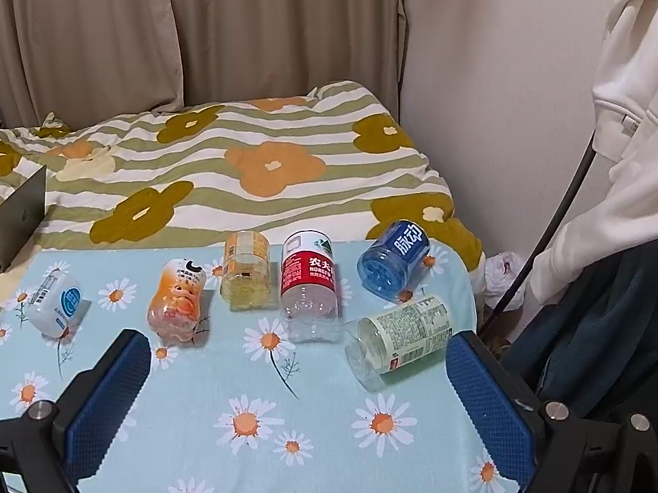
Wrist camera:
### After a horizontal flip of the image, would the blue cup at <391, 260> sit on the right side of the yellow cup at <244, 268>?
No.

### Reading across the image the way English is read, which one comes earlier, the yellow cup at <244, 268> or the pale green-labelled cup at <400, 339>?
The yellow cup.

